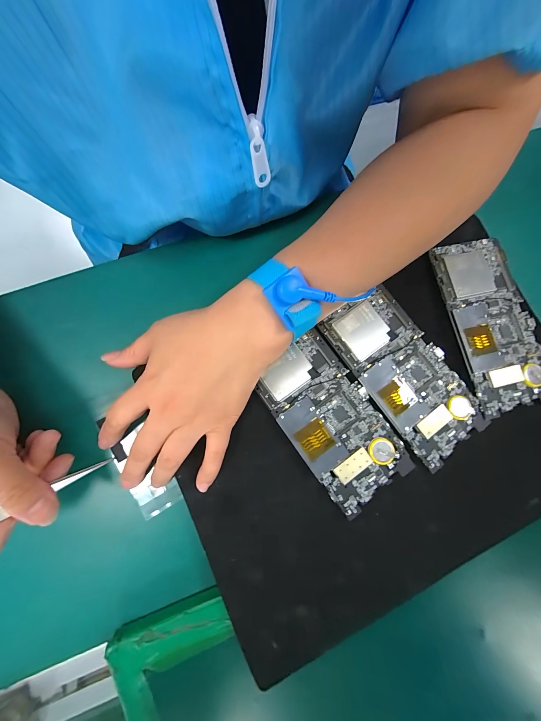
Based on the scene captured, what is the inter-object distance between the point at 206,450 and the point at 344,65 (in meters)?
0.269

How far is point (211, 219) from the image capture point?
0.194m

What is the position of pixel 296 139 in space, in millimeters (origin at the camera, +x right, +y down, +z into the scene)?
(19, -161, 196)

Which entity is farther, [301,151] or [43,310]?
[43,310]

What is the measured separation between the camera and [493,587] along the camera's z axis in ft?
3.088

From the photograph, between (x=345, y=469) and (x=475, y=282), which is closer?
(x=345, y=469)

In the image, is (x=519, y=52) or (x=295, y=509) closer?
(x=519, y=52)

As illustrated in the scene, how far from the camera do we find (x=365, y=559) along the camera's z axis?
203 millimetres

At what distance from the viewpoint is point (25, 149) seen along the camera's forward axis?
0.532 feet

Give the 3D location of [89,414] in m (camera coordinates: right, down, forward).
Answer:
(-0.156, 0.046, 0.231)

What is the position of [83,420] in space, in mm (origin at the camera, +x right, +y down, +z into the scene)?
(-159, 51, 227)

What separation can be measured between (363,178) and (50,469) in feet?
1.028

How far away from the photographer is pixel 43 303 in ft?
0.792

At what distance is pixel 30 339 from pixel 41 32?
20.2 centimetres

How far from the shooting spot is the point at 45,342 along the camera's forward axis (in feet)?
0.780

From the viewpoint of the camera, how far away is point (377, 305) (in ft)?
0.781

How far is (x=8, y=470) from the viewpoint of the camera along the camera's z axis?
0.551 feet

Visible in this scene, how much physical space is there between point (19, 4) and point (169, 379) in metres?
0.187

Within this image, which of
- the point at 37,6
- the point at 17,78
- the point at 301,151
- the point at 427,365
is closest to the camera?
the point at 37,6

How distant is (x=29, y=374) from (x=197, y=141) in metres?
0.226

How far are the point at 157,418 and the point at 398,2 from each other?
0.275 metres

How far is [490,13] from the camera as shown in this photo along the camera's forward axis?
0.126 metres

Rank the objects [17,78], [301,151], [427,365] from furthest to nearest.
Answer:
1. [427,365]
2. [301,151]
3. [17,78]
